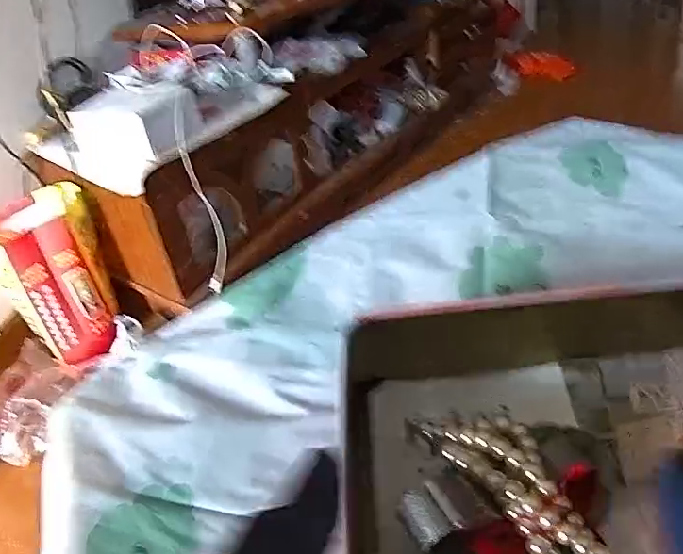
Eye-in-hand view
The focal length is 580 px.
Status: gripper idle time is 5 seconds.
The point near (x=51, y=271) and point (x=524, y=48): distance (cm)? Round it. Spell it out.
Two hundred fourteen centimetres
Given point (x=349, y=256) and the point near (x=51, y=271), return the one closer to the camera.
Point (x=349, y=256)
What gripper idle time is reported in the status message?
5 seconds.
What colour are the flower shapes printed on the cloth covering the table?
Green.
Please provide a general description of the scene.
The photo shows an indoor room with a table covered by a patterned cloth, on which an open box holding beaded jewellery and other small items rests. Behind the table, a wooden cabinet is cluttered with assorted objects, and brightly coloured packaging stands beside it. The image is somewhat blurred.
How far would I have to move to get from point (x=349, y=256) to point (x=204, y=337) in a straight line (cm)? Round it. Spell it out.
Eight centimetres
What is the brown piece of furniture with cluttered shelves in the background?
It is a wooden cabinet.
